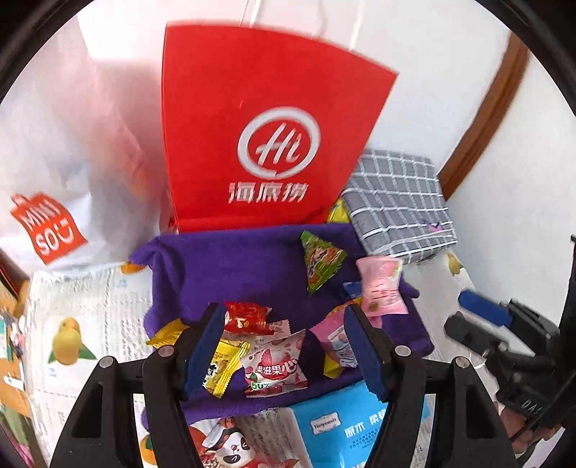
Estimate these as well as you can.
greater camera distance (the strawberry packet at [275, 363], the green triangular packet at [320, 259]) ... green triangular packet
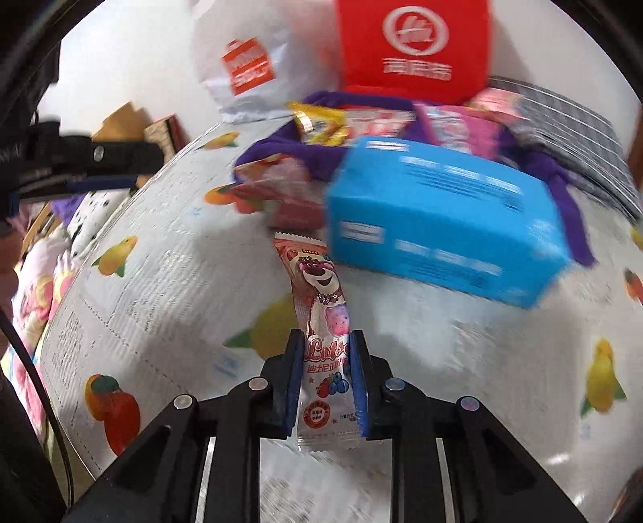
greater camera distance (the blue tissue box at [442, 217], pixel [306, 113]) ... pixel [306, 113]
